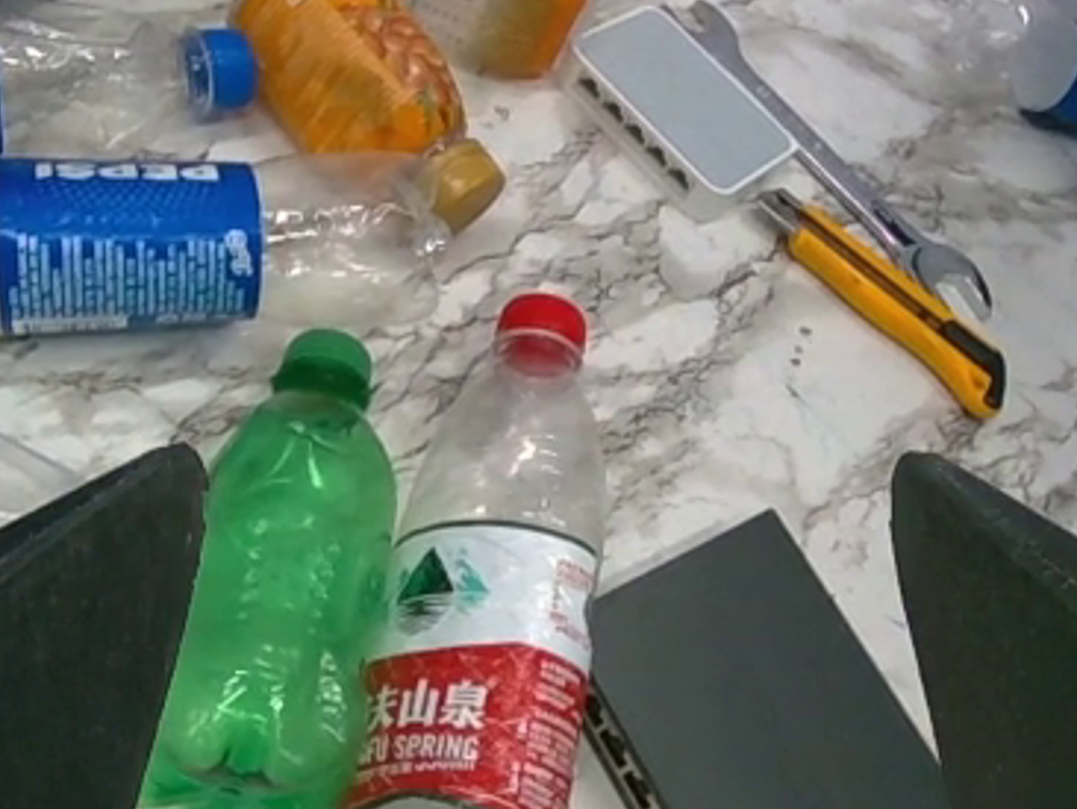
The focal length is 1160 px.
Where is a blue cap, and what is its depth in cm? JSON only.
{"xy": [219, 60], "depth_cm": 42.1}
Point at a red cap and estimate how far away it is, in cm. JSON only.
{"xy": [551, 316], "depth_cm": 40.4}
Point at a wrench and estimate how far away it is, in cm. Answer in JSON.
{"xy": [937, 266], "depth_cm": 56.6}
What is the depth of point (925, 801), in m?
0.383
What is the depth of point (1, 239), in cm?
33.2
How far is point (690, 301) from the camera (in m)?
0.497
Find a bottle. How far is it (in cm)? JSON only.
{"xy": [266, 713], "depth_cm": 27.7}
